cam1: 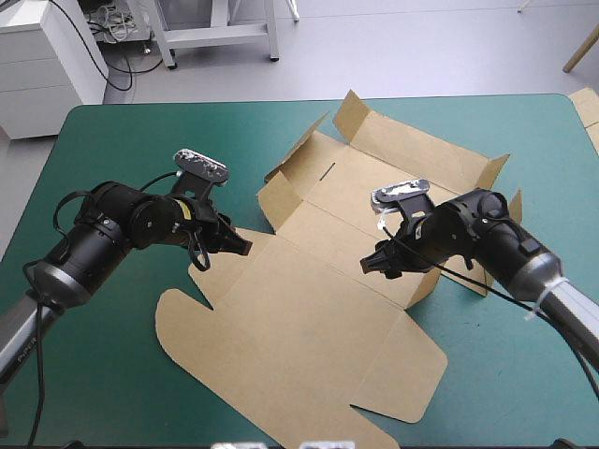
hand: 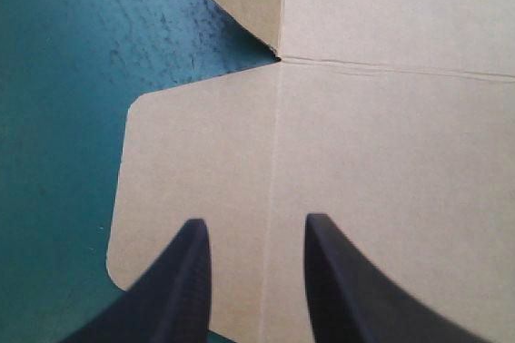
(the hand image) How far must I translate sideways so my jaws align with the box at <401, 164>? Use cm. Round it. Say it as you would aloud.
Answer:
right: ten centimetres
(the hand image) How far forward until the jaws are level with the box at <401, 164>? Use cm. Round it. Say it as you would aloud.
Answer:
sixteen centimetres
